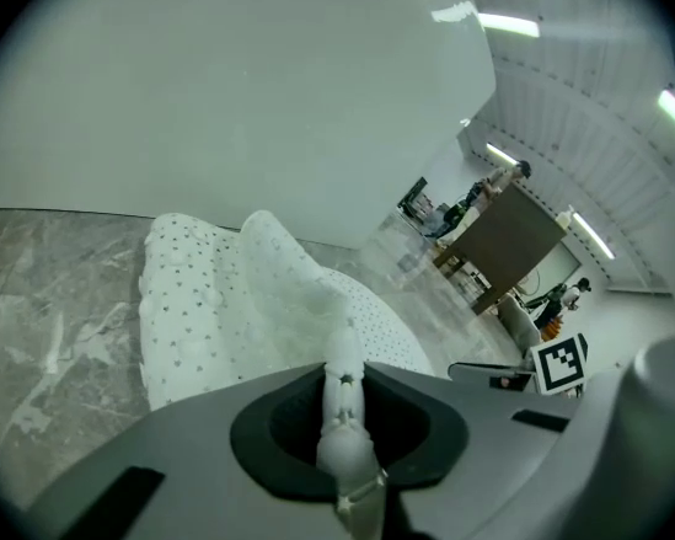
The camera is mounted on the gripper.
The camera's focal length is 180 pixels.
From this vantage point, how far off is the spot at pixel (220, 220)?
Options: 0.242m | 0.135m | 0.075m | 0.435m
0.242m
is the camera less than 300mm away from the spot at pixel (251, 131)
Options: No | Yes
Yes
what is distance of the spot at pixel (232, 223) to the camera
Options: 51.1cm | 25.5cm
25.5cm
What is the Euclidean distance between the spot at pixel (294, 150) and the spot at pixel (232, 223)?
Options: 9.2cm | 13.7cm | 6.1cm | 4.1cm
13.7cm
